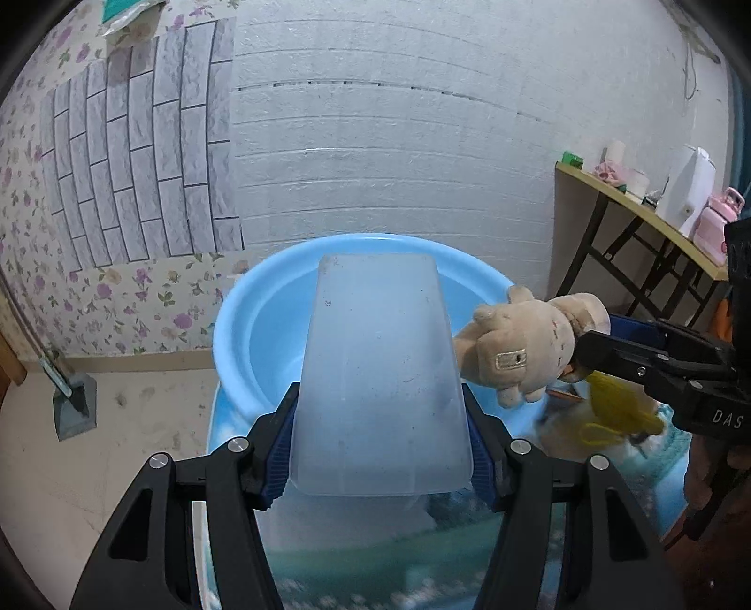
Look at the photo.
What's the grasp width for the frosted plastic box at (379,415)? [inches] 2.3
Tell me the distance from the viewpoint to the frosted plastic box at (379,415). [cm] 9.2
